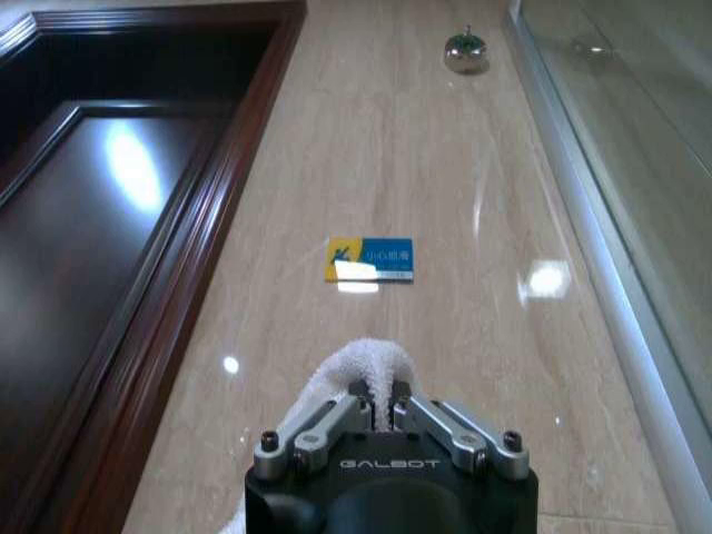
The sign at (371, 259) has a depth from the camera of 50.1 cm.
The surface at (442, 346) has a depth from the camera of 42.2 cm.
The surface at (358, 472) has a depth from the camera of 12.8 cm.
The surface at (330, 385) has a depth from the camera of 21.6 cm.
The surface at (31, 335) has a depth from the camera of 59.8 cm.
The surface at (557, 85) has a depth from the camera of 63.2 cm.
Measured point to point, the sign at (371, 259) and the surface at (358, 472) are 38.0 cm apart.
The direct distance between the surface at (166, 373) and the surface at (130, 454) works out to 7.3 cm.
